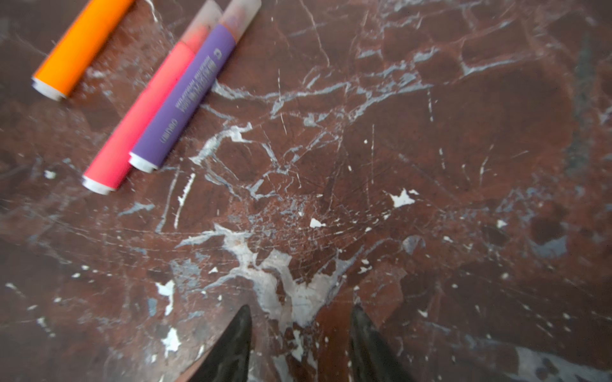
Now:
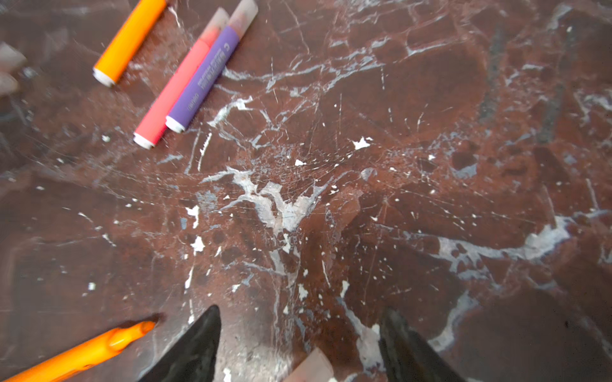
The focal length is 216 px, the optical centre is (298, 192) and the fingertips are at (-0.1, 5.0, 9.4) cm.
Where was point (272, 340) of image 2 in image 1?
out of view
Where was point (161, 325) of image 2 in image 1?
out of view
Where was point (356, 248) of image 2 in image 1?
[398, 357]
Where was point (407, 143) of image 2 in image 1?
[467, 200]
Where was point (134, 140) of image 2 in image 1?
[86, 183]
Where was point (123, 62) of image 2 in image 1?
[77, 69]
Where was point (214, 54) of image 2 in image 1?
[199, 64]
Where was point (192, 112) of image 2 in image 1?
[168, 144]
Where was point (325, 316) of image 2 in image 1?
out of view
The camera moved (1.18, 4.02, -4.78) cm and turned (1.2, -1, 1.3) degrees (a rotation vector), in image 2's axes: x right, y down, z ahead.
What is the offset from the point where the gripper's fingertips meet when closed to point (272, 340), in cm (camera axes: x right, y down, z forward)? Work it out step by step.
In image 1: out of view, so can't triangulate
Depth by eye ≈ 14.1 cm
Right of the camera ≈ -1.6 cm
Down from the camera ≈ 9.0 cm
From the fingertips = (right, down, depth) - fingertips = (-1.6, 9.0, 14.1) - (-0.1, 5.0, 9.4) = (-1.5, 4.0, 4.7) cm
Between the fingers? no
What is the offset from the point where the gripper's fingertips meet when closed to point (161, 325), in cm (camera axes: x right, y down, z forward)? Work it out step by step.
In image 1: out of view, so can't triangulate
Depth by eye ≈ 14.9 cm
Right of the camera ≈ -9.4 cm
Down from the camera ≈ 8.6 cm
From the fingertips = (right, down, depth) - fingertips = (-9.4, 8.6, 14.9) - (-0.1, 5.0, 9.4) = (-9.3, 3.6, 5.5) cm
Between the fingers? no
